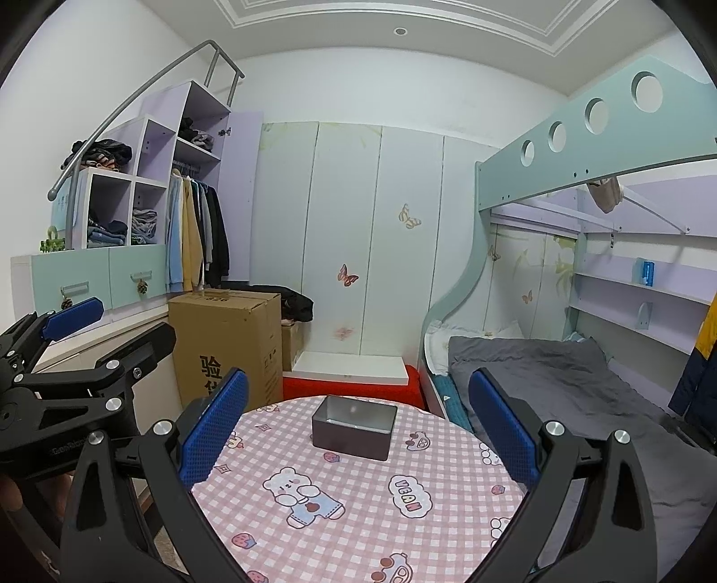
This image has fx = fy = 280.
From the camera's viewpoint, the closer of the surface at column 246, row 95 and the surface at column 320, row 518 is the surface at column 320, row 518.
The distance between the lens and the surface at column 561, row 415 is 2.5 feet.
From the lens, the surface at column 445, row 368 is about 4.6 feet away.
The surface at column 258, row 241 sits 5.3 feet from the camera.
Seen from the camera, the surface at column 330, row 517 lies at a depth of 1.0 feet.
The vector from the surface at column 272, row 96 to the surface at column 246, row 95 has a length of 0.7 feet.
